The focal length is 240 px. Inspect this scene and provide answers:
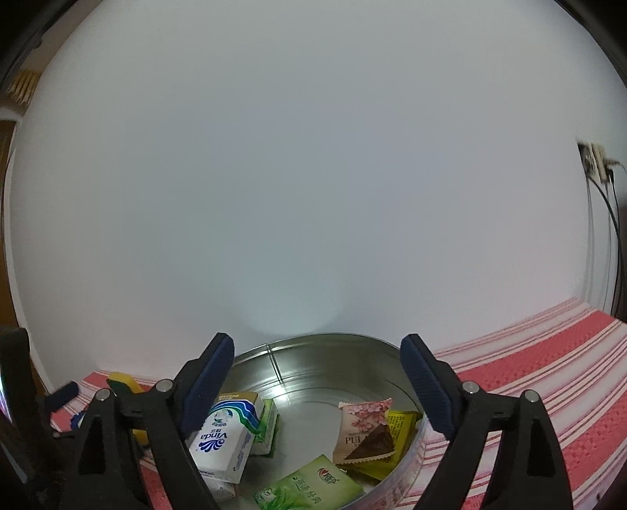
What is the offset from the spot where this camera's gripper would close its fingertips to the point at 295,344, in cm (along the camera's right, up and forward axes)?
(-2.8, -8.3, 23.4)

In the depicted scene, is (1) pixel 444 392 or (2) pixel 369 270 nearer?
(1) pixel 444 392

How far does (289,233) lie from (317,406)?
250 mm

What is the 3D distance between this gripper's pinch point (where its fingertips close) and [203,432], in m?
0.177

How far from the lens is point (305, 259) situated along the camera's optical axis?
0.347 metres

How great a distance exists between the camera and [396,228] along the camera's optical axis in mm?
323

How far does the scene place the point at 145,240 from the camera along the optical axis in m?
0.348

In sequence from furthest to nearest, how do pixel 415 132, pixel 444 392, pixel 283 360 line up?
pixel 283 360 > pixel 415 132 > pixel 444 392

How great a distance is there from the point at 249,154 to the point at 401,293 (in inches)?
11.88

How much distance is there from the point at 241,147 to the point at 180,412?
326mm

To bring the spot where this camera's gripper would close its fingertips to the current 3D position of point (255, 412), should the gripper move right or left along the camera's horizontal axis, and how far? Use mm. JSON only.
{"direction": "left", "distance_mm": 65}

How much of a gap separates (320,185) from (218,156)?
0.156 meters

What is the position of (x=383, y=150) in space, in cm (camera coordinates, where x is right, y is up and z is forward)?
(9.5, 15.6, 28.4)

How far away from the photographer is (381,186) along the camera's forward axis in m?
0.304

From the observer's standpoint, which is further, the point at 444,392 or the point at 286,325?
the point at 286,325

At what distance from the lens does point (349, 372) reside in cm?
32.7

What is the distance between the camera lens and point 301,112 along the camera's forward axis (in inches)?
10.72

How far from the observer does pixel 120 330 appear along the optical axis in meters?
0.392

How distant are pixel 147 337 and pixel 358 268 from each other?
42.7 centimetres

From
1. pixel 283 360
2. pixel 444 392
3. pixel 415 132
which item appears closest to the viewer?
pixel 444 392

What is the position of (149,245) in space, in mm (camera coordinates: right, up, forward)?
(-286, 40, 351)

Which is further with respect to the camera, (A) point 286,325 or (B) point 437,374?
(A) point 286,325

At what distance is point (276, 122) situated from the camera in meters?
0.281

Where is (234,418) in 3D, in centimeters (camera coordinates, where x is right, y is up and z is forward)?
(-8.0, -15.4, 20.2)

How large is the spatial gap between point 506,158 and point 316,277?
1.188ft

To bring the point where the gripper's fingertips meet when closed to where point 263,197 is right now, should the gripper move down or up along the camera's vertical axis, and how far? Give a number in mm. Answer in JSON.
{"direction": "up", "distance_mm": 134}

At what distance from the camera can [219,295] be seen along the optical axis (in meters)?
0.368
